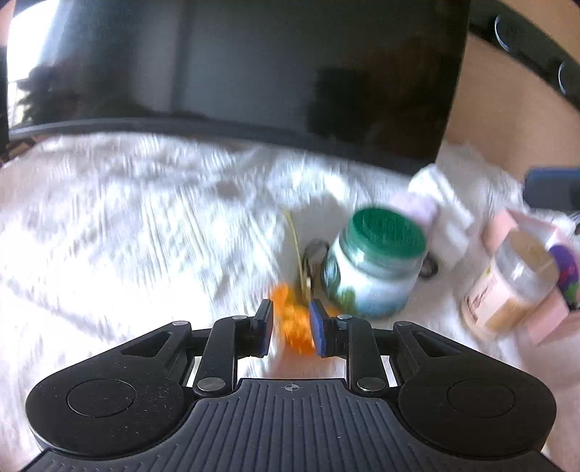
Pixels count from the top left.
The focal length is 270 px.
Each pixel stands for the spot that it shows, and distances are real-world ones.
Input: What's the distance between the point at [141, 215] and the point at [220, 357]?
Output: ~194 mm
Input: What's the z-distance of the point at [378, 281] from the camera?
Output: ~187 mm
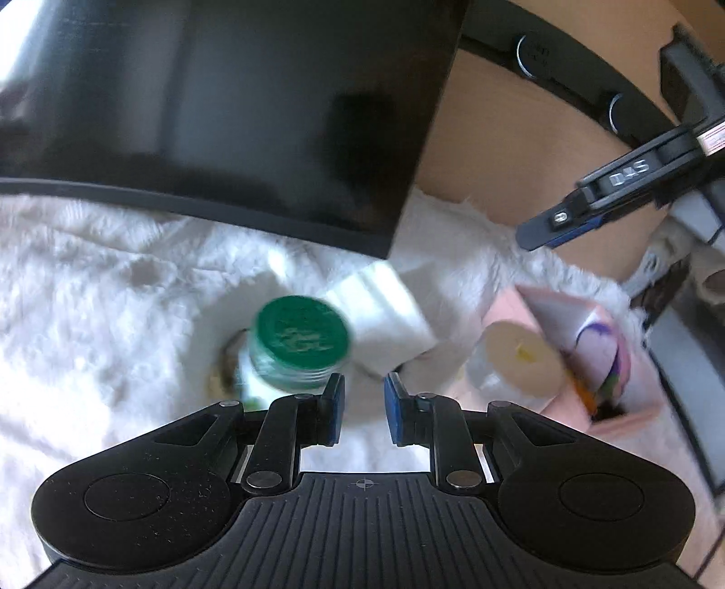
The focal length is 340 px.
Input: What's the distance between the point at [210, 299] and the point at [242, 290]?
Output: ~36 mm
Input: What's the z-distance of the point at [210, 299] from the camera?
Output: ~254 mm
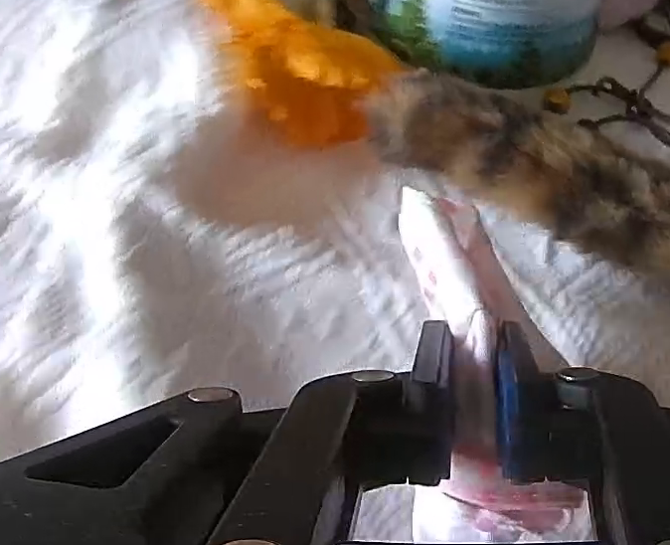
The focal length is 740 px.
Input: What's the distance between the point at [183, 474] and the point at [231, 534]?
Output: ~13 mm
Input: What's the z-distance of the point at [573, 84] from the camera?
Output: ~252 mm
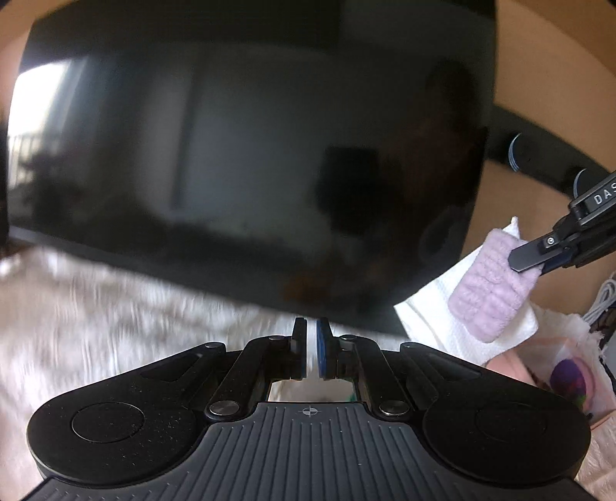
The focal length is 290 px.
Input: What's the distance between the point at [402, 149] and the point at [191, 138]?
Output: ~209 mm
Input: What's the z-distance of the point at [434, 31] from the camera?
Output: ~199 mm
